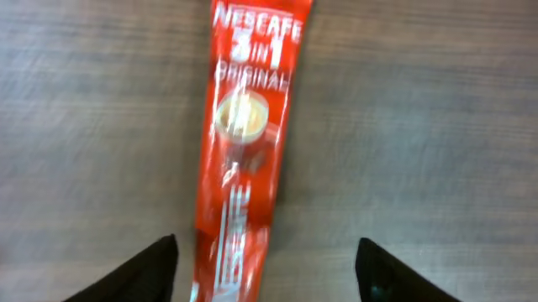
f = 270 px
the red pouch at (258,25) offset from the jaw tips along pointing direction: 30 millimeters
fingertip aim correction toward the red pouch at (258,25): left: 3 millimeters, up: 71 millimeters
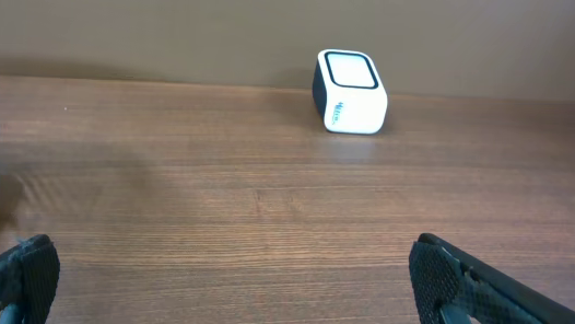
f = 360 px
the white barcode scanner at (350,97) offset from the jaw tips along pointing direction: 392 millimeters
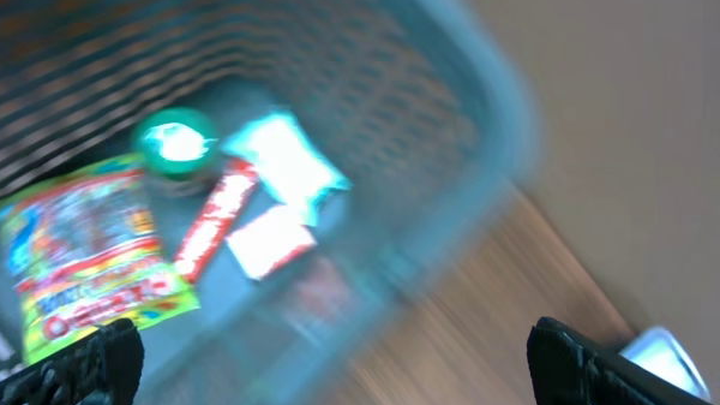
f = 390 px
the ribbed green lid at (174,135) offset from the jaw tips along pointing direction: 265 millimeters
